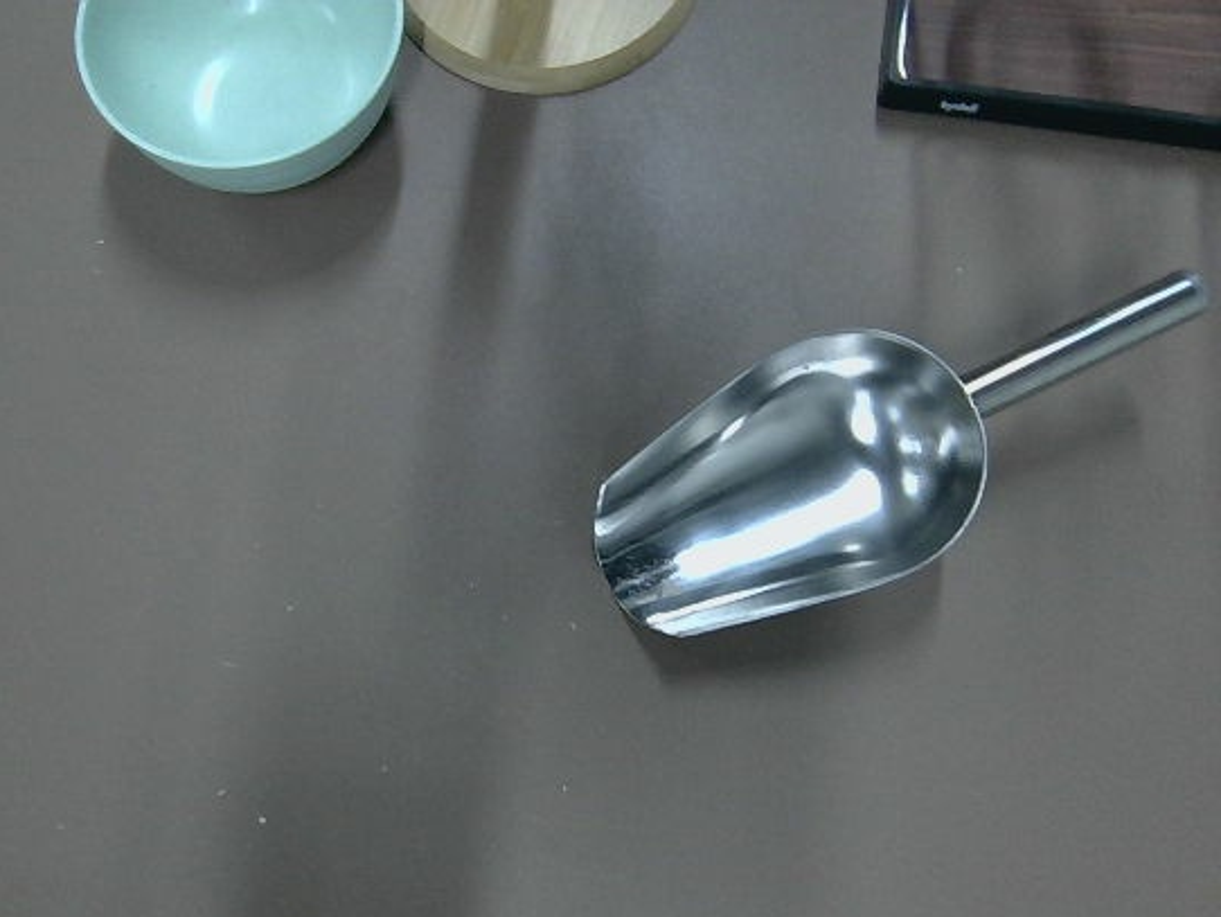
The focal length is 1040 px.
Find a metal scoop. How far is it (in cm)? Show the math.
Pixel: (827, 472)
Endpoints: (872, 332), (941, 553)
Size in the image = √((941 − 872)² + (553 − 332)²) = 232 px
Actual size ≈ 8.8 cm
Depth = focal length × actual size ÷ size in the image = 1040 × 8.8 ÷ 232 = 39.4 cm
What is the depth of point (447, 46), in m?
0.472
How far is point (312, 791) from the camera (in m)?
0.408
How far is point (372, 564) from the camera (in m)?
0.428
